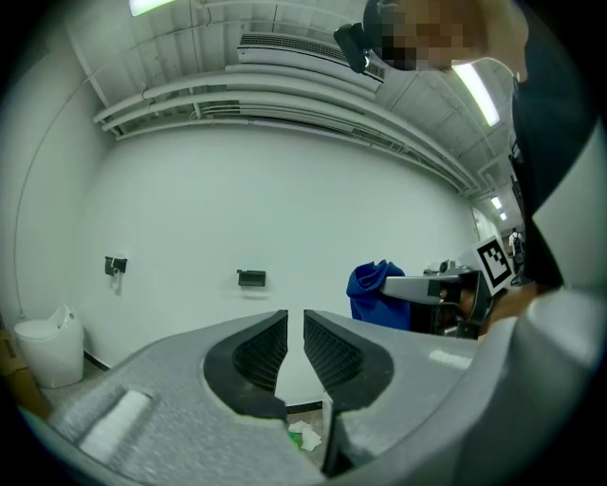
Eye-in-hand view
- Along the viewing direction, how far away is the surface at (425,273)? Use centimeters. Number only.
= 119.7
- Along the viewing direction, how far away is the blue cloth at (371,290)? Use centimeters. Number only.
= 16.1
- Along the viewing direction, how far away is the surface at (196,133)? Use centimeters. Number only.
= 109.4
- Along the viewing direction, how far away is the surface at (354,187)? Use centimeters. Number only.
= 127.7
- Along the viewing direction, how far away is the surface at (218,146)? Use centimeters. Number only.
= 110.1
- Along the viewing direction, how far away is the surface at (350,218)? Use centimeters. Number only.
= 116.8
